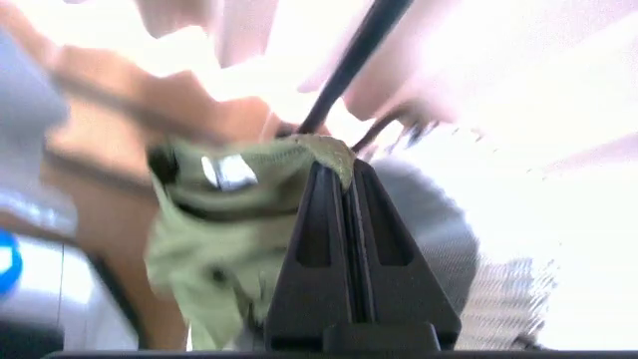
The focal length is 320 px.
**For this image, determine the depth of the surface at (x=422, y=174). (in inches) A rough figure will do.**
23 in.

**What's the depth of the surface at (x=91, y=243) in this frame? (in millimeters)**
658 mm.

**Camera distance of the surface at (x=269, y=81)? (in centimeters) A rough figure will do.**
73 cm.

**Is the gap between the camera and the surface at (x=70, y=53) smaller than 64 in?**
Yes.

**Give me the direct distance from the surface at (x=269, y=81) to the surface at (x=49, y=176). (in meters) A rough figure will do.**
0.49 m.

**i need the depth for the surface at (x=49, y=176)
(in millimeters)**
653 mm.

